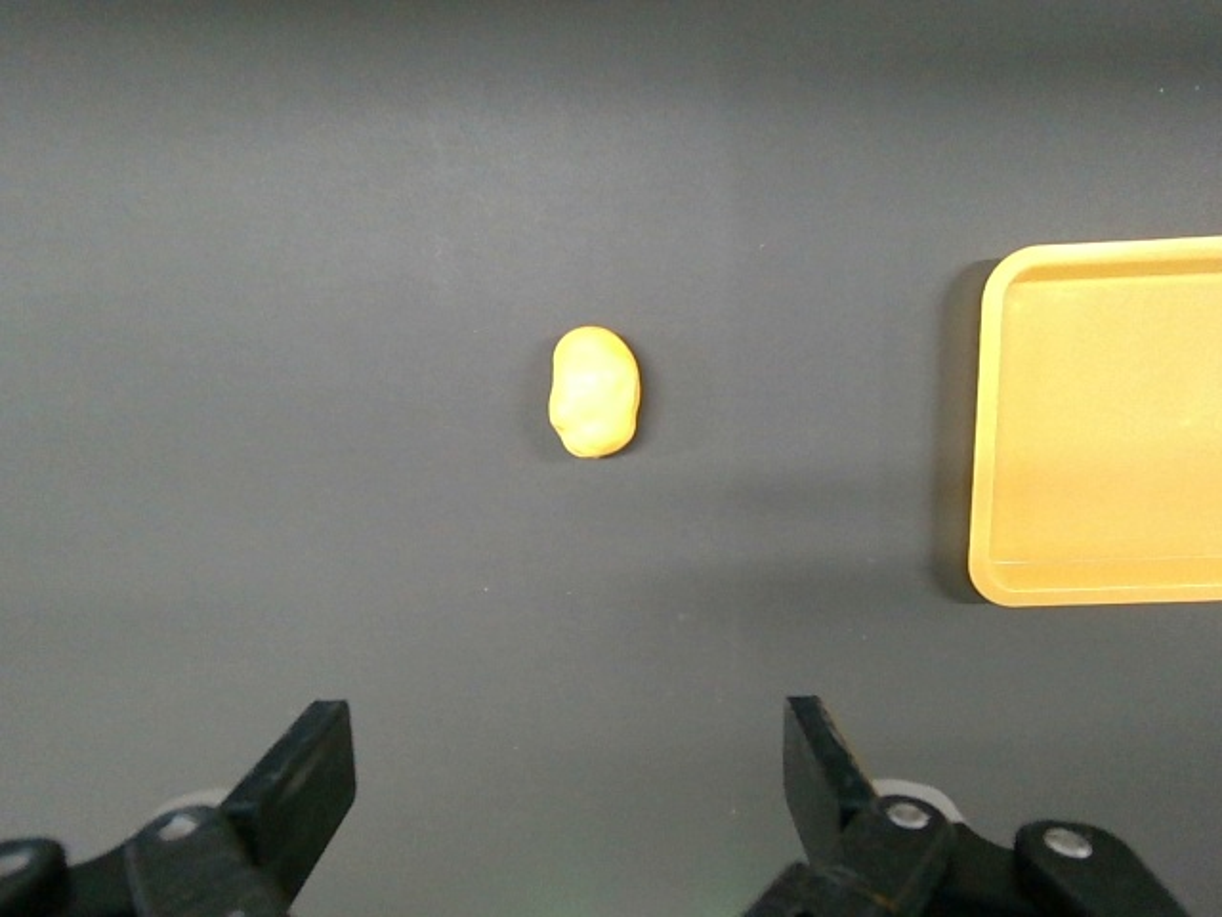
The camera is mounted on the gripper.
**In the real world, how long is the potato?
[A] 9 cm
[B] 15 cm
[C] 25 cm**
A

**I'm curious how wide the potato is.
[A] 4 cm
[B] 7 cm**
B

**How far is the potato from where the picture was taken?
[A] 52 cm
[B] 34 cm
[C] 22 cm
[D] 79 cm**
A

